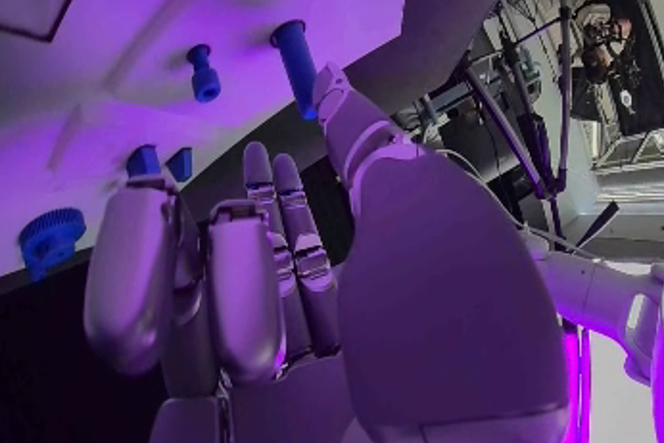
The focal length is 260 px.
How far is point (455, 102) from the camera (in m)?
1.31
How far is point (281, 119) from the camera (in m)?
0.27
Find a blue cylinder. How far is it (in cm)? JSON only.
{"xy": [288, 39], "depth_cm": 12.6}
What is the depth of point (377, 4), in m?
0.17
